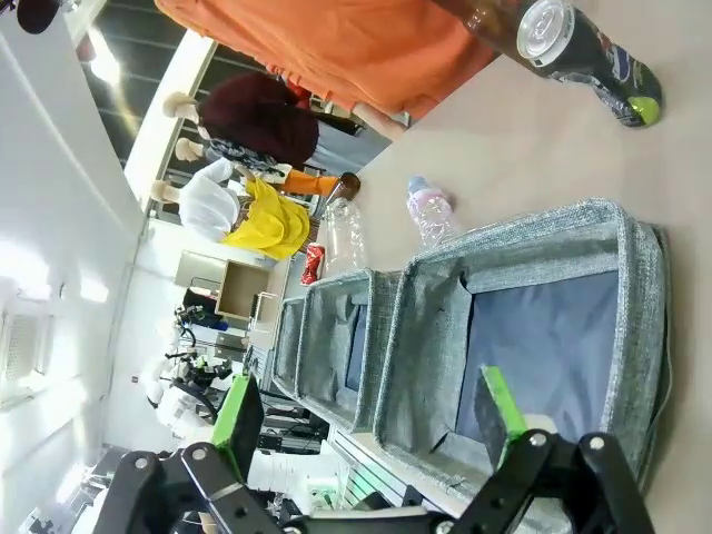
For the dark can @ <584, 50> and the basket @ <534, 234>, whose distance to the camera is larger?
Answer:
The basket, it's more distant.
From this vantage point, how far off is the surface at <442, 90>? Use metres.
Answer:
It's about 0.645 m away.
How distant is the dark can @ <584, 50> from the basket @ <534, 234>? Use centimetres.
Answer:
It's about 14.5 cm.
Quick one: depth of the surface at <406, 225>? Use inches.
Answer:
26.5 in from the camera.
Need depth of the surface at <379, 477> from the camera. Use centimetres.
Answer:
Roughly 81.1 cm from the viewpoint.
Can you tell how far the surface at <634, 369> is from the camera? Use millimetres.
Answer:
That's 190 mm.
